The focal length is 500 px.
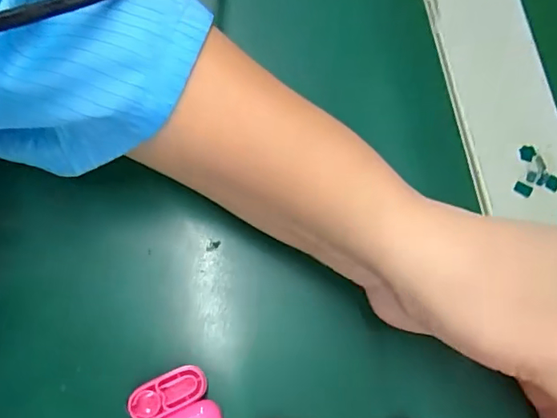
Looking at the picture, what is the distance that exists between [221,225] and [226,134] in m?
0.089

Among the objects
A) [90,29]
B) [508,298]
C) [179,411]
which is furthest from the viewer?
[179,411]

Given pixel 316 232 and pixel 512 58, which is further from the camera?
pixel 512 58

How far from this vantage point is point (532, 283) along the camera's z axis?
0.161m

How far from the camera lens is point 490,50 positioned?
0.594 m

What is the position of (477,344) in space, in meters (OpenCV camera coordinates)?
(0.063, 0.044, 0.162)

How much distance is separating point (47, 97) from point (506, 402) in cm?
24.3

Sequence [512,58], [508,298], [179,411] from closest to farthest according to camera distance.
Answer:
1. [508,298]
2. [179,411]
3. [512,58]

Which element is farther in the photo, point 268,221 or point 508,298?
point 268,221

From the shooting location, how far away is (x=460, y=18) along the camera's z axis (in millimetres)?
563

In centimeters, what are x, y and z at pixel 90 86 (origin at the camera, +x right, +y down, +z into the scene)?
(-6.8, -4.4, 18.1)

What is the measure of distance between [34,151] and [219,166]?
9.4 centimetres

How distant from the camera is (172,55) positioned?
0.189 metres

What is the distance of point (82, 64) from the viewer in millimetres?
179

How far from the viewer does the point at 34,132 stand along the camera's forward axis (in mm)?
218

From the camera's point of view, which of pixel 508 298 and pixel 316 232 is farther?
pixel 316 232

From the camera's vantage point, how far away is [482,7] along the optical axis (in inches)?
21.39

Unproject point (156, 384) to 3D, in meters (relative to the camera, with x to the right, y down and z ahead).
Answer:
(-0.052, 0.075, 0.206)

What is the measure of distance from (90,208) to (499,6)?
1.523ft

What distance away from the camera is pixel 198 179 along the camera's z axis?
214mm

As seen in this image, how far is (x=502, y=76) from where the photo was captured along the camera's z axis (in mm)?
613

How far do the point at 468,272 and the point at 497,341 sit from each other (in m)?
0.023

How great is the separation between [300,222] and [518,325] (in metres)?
0.080
